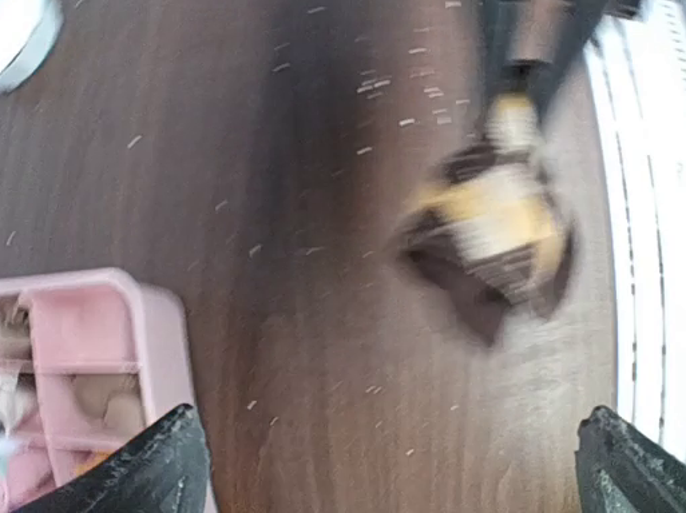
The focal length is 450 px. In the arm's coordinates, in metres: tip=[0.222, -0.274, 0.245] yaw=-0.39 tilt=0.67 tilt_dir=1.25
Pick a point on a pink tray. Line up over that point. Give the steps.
Pink tray: at (98, 322)
Going straight down, the gripper lands at: (409, 353)
Offset right in the picture: about -0.246 m
Offset up in the picture: about 0.009 m
Picture right, in the arm's axes = (cos(yaw), sin(yaw)) = (cos(-0.39), sin(-0.39)) = (0.925, -0.380)
Picture up, in the arm's axes = (-sin(yaw), cos(yaw)) = (0.380, 0.925)
Move = offset right * picture right + offset up * picture up = -0.246 * (0.925, -0.380) + 0.009 * (0.380, 0.925) = (-0.224, 0.102) m
Target = tip + move = (0.222, -0.274) + (-0.224, 0.102) = (-0.002, -0.172) m
Distance to move = sqrt((-0.224)^2 + 0.102^2) = 0.246 m
Lined up before the move (within 0.02 m)? 0.246 >= 0.02, so no
